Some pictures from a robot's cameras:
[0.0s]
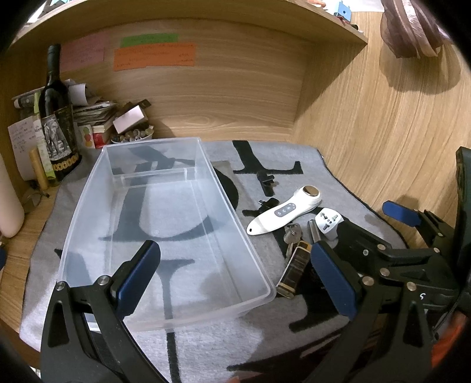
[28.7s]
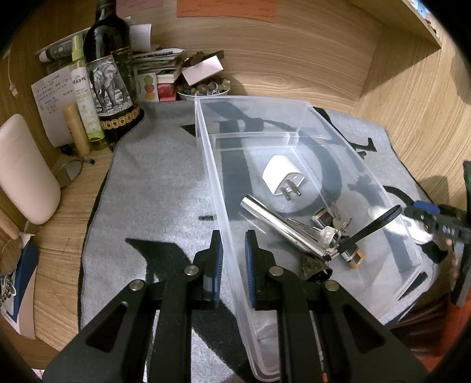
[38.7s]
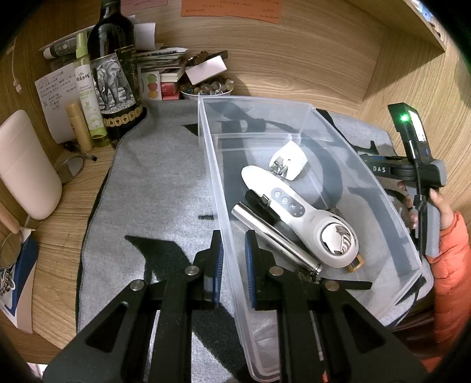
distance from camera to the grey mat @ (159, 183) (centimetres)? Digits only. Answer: 20.2
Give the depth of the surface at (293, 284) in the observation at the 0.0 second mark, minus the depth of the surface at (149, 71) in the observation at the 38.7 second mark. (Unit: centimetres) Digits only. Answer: -5.6
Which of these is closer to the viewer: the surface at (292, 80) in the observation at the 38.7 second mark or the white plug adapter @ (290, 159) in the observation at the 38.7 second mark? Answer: white plug adapter @ (290, 159) in the observation at the 38.7 second mark
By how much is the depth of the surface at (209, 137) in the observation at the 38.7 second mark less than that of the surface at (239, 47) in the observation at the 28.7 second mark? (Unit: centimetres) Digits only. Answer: 16.1
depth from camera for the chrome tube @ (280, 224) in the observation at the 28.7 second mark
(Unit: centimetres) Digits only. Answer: 16.7
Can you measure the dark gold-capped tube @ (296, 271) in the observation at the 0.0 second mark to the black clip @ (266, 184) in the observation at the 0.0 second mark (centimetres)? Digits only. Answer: 17.0
